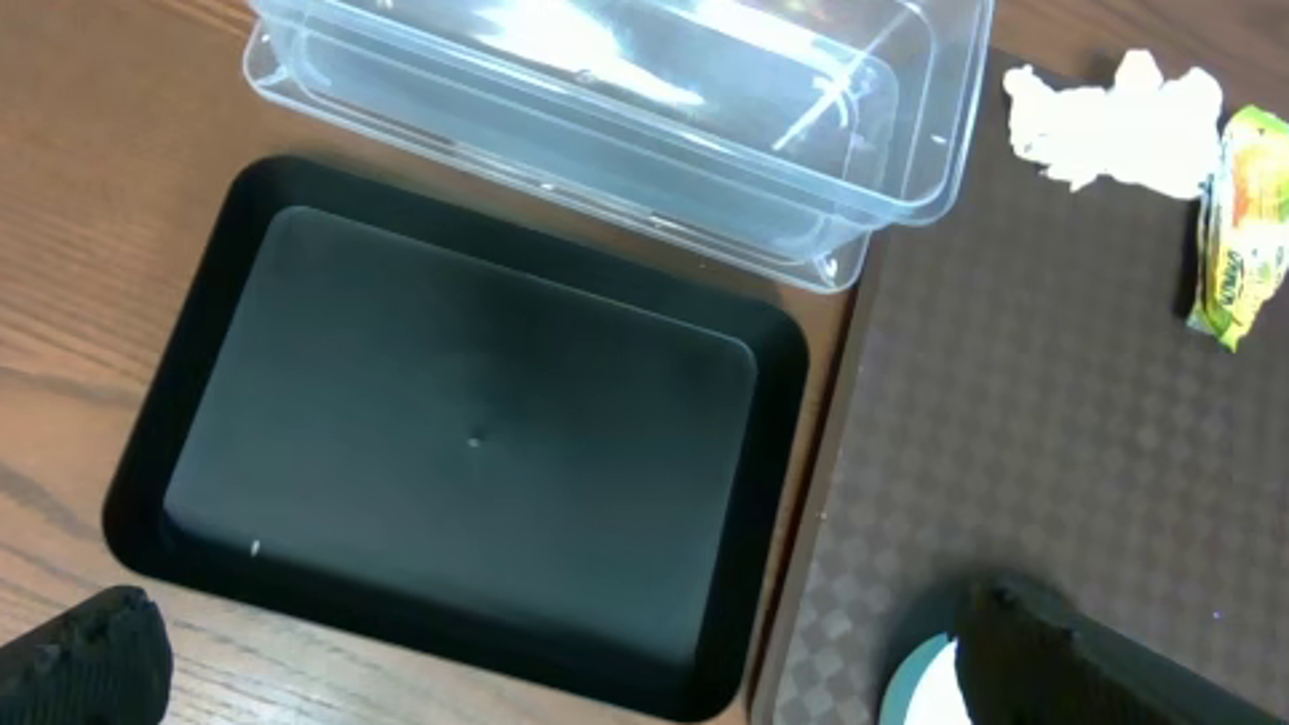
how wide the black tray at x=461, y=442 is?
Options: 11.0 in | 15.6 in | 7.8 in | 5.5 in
7.8 in
